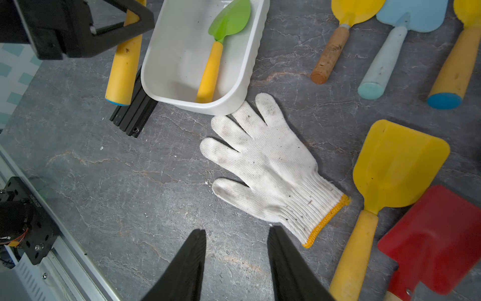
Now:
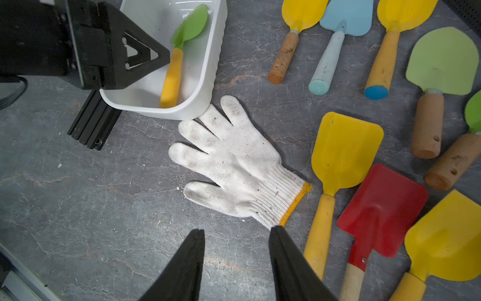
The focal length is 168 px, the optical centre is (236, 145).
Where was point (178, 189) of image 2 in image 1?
[206, 183]
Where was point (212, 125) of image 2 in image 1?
[245, 123]
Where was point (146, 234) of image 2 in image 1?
[174, 223]
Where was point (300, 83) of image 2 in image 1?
[346, 85]
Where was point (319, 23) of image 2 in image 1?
[375, 17]
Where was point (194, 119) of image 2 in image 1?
[227, 115]
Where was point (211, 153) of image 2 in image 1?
[241, 151]
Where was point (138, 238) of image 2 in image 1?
[166, 225]
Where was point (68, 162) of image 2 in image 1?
[108, 146]
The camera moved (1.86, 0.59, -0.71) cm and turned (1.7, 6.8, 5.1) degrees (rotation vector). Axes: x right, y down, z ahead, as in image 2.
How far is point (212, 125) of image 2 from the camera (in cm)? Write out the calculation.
In image 1: (245, 123)
Lens distortion: small
Corrected for the turn = (245, 123) rotated by (-1.7, -6.8, -5.1) degrees = (223, 128)
Shift in x = 223 − 212 = 11 px
Pixels from centre = 223 − 236 = -13 px
Depth = (focal length × move right − pixels from centre × move ahead) / shift = (168 × 1.86 − (-13) × (-0.71)) / 11 = (312.48 − 9.23) / 11 = 303.25 / 11 = 27.6 cm
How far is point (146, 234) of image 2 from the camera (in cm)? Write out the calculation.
In image 1: (174, 223)
Lens distortion: small, but non-square pixels can throw off triangulation
Depth ≈ 25.9 cm
